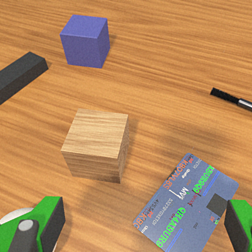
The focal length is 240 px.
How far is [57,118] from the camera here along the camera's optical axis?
26.6 cm

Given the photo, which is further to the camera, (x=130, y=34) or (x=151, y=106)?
(x=130, y=34)

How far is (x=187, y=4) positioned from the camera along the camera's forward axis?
1.360 feet

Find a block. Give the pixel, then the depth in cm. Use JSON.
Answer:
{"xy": [14, 78], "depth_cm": 28.4}

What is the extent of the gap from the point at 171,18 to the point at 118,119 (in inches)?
10.16

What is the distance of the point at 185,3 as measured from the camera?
41.6cm

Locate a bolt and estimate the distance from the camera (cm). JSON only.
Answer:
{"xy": [241, 103], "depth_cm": 25.6}

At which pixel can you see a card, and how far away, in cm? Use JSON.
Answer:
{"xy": [186, 206], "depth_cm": 20.1}

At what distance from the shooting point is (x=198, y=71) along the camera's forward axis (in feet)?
1.007

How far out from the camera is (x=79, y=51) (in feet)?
0.983

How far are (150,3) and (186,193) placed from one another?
0.340 meters

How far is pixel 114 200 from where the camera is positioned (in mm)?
208

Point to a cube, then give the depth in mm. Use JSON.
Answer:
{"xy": [97, 145], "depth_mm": 190}

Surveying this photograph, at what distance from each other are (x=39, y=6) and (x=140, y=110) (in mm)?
284

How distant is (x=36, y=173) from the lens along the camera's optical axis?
227 millimetres

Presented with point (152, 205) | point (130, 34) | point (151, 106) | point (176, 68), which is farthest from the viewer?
point (130, 34)

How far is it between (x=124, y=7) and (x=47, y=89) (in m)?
0.213

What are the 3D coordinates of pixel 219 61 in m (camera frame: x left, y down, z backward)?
(-0.125, -0.086, -0.318)

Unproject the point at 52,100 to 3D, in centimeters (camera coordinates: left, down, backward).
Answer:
(8.3, -2.8, -28.3)

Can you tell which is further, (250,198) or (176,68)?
(176,68)

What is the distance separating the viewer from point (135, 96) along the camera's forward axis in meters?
0.283
